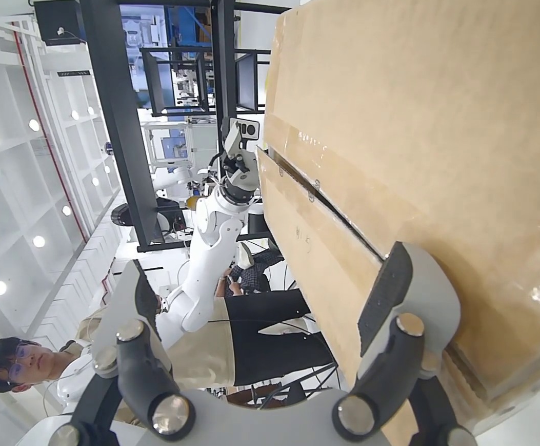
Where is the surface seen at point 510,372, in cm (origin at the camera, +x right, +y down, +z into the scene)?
(7.5, 4.7, 6.8)

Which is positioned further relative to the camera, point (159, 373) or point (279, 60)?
point (279, 60)

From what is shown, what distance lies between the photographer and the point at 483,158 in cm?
8.2

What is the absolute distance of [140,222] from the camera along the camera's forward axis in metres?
0.81

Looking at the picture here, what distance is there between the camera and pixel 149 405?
0.192 feet

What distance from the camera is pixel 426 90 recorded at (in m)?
0.10

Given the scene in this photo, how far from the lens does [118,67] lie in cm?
72.2

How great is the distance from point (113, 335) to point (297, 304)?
3.052ft

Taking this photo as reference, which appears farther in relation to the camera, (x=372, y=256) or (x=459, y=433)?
(x=372, y=256)

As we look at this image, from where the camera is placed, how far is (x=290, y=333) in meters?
0.90

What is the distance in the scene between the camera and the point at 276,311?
90.0cm

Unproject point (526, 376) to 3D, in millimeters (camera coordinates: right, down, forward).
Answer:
(80, 47, 67)

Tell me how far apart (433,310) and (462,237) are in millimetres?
37

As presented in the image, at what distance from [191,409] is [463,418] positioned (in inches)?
3.84

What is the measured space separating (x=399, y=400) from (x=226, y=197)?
42.8cm

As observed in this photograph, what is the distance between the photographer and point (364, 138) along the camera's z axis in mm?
144

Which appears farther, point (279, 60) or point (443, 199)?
point (279, 60)

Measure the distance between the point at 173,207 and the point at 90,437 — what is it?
1594 millimetres

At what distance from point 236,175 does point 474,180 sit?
0.35 meters

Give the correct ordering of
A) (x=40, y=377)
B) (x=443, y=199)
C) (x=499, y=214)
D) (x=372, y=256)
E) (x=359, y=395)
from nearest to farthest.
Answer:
(x=359, y=395) → (x=499, y=214) → (x=443, y=199) → (x=372, y=256) → (x=40, y=377)

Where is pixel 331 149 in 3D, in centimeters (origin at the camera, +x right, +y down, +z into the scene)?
(4.3, -5.0, 17.9)

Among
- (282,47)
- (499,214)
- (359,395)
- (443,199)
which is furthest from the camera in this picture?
(282,47)

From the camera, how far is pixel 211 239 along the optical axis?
1.745 feet
